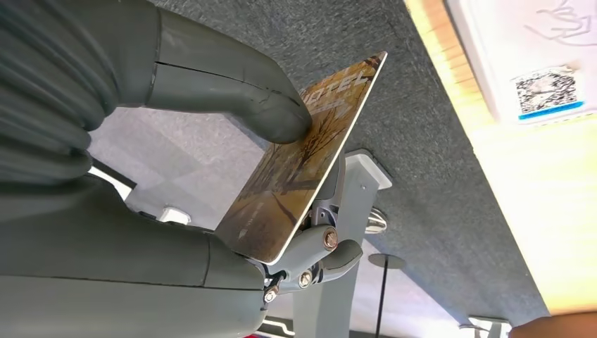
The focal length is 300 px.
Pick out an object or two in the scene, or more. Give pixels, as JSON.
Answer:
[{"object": "card", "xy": [303, 162]}]

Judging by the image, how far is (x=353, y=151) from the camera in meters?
1.41
